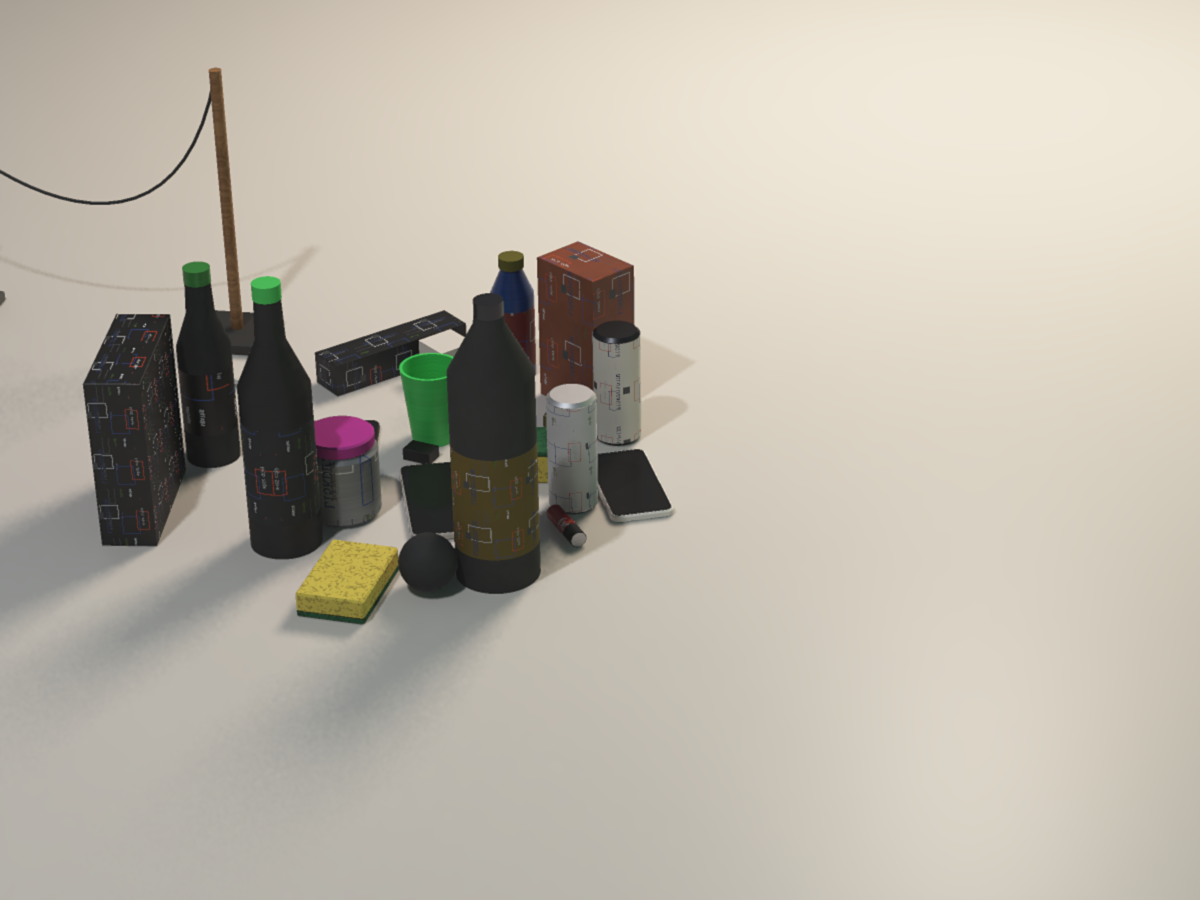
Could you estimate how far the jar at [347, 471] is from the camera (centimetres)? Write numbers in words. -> two hundred eighty-five centimetres
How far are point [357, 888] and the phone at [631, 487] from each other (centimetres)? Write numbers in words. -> seventy-three centimetres
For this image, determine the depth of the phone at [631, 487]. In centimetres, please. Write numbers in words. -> two hundred ninety-four centimetres
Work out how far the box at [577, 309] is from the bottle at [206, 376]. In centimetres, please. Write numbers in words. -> forty-two centimetres
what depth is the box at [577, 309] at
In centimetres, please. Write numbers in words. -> three hundred five centimetres
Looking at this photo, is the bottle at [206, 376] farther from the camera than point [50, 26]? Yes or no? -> no
